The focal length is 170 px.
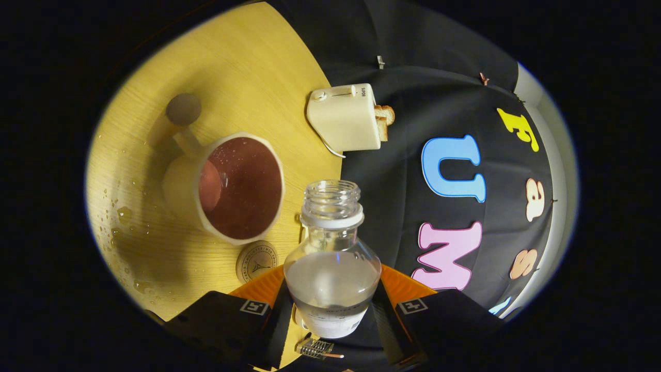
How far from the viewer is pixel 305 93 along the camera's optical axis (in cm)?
39.0

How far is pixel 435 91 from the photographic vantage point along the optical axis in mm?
623

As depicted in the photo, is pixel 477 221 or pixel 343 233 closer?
pixel 343 233

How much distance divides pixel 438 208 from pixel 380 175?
10.89 inches

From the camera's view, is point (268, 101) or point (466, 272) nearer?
point (268, 101)

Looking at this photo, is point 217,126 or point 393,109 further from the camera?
point 393,109

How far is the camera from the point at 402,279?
3.95 inches

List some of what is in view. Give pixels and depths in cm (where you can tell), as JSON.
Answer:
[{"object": "cup", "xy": [227, 189]}, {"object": "coaster", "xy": [256, 261], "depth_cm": 21.4}, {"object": "counter", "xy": [232, 72]}]

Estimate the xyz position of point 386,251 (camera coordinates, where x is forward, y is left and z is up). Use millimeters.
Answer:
(592, -198, -257)

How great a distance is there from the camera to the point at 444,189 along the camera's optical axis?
0.565m

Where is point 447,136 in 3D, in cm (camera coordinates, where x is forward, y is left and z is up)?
(58.8, -49.8, 28.8)

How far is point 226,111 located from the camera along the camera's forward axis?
175mm

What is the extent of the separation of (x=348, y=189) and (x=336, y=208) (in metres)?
0.013

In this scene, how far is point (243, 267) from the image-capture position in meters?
0.187

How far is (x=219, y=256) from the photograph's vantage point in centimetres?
15.7

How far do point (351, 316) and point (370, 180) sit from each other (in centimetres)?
60.6

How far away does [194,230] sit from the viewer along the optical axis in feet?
0.438

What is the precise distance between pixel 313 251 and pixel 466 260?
28.56 inches
